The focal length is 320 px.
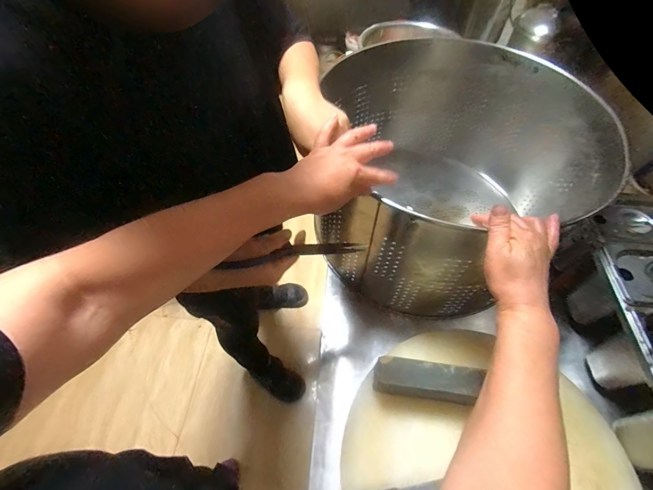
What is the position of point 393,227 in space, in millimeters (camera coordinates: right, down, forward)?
(118, -31, 568)

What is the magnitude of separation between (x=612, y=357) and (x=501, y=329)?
39.1 cm

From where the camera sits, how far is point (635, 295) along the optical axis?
0.488m

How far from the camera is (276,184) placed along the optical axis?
326mm

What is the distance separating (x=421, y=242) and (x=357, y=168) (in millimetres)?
234

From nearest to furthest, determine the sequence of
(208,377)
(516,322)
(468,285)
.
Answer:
(516,322) < (468,285) < (208,377)

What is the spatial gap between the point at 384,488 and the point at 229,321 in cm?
107.9

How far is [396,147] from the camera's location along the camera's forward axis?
35.93 inches

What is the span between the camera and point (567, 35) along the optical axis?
920mm

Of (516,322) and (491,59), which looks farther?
(491,59)

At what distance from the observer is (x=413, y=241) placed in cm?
54.5

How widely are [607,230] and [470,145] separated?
36.4 cm

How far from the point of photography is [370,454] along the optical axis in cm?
47.0

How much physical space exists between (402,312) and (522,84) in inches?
20.77

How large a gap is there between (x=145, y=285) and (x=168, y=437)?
1.348 m

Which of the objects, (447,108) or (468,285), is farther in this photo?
(447,108)

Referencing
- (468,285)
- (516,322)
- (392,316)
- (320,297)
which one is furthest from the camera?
(320,297)

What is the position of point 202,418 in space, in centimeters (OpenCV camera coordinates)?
(-50.9, 71.0, 132.1)

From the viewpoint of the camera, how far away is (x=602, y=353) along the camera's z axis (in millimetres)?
551

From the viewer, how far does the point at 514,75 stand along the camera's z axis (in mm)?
665

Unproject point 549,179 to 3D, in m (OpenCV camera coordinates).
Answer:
(0.455, -0.133, 0.657)

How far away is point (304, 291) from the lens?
1.559 meters

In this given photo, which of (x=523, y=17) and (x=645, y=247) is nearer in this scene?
(x=645, y=247)
